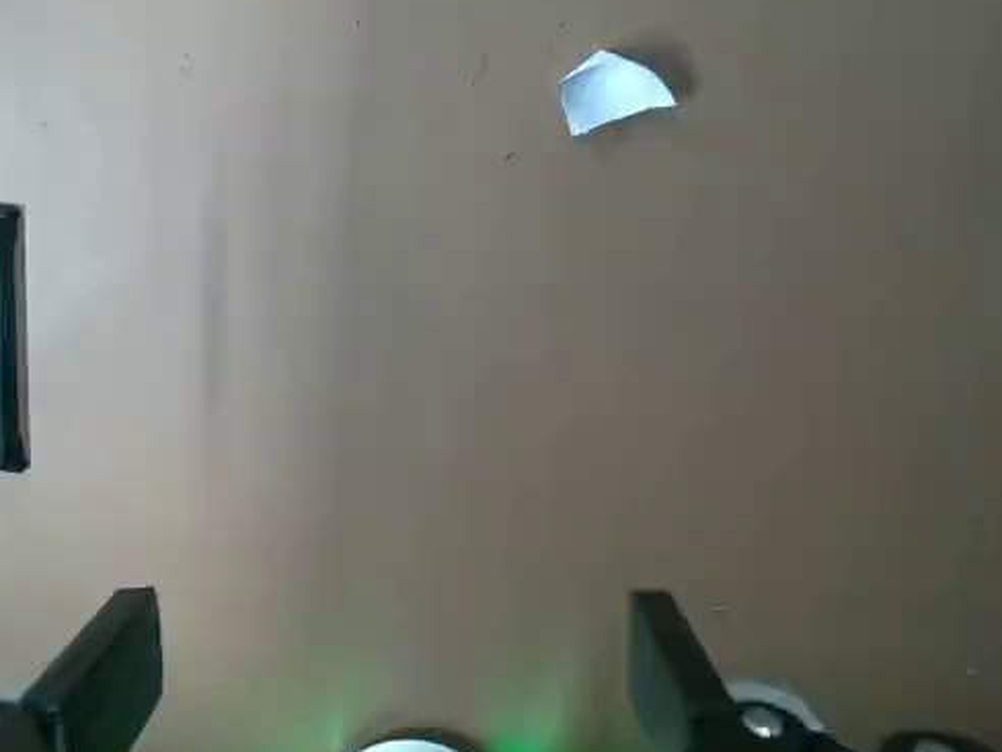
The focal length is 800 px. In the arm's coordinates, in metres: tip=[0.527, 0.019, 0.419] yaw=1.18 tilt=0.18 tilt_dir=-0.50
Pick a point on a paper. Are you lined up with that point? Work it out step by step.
Paper: pixel (612, 89)
Where the gripper would land: (444, 226)
Gap right in the picture ≈ 0.110 m
Gap up in the picture ≈ 0.091 m
Picture right, in the arm's axes = (cos(yaw), sin(yaw)) = (cos(1.18), sin(1.18)) = (0.381, 0.925)
Picture up, in the arm's axes = (-sin(yaw), cos(yaw)) = (-0.925, 0.381)
Move = gap right · picture right + gap up · picture up = 0.110 · (0.381, 0.925) + 0.091 · (-0.925, 0.381) = (-0.042, 0.136) m
Goal = tip + move = (0.527, 0.019) + (-0.042, 0.136) = (0.485, 0.155) m
Length of the move = √((-0.042)² + 0.136²) = 0.142 m
Lined up (within 0.02 m)? 0.142 ≥ 0.02, so no
